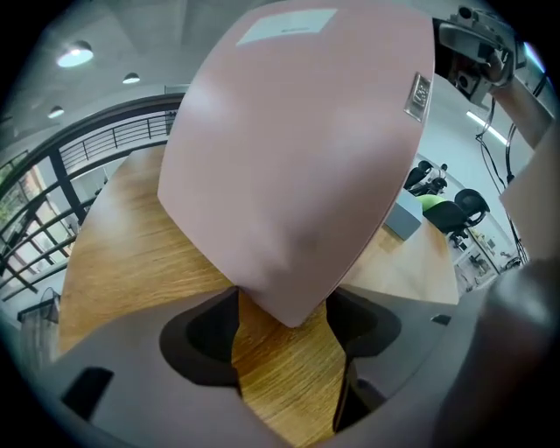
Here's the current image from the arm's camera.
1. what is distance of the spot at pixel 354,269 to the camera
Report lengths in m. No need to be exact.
0.17 metres
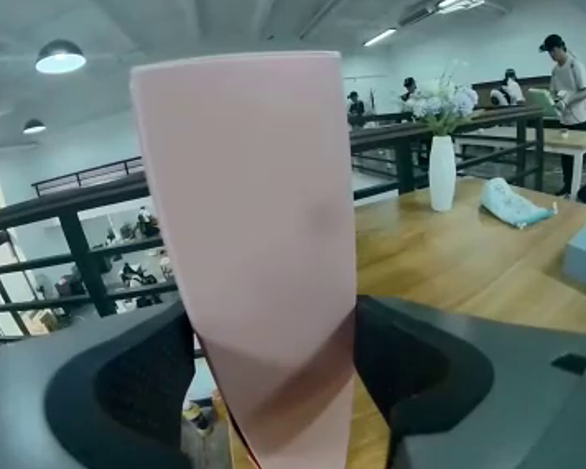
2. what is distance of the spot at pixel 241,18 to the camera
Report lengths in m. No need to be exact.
3.97 metres
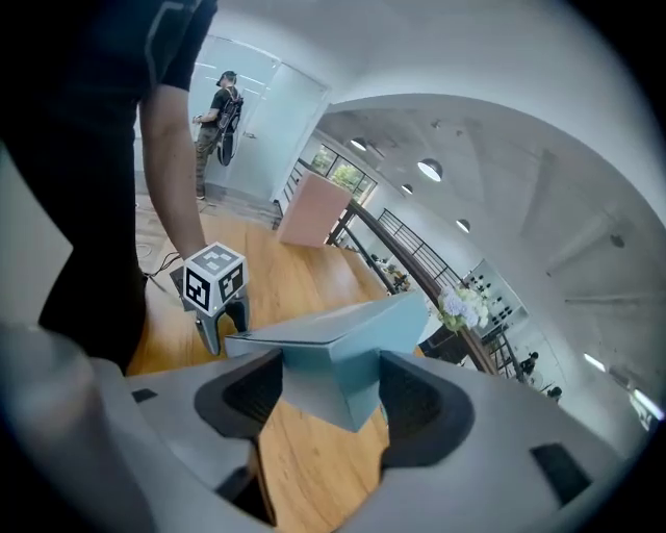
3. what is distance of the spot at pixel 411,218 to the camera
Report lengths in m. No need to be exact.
6.71 metres
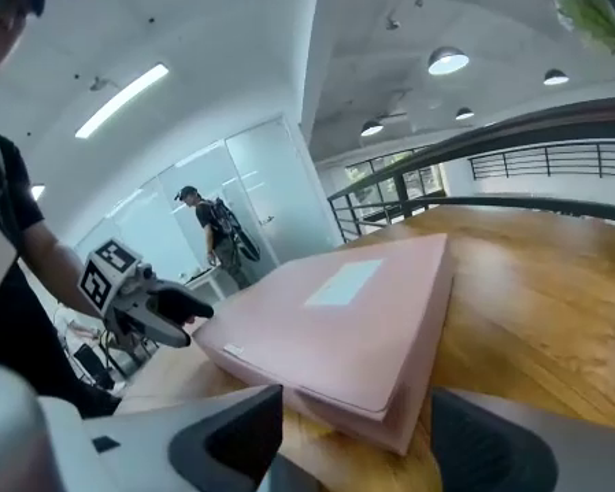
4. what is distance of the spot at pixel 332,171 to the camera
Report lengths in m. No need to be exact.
6.07 metres
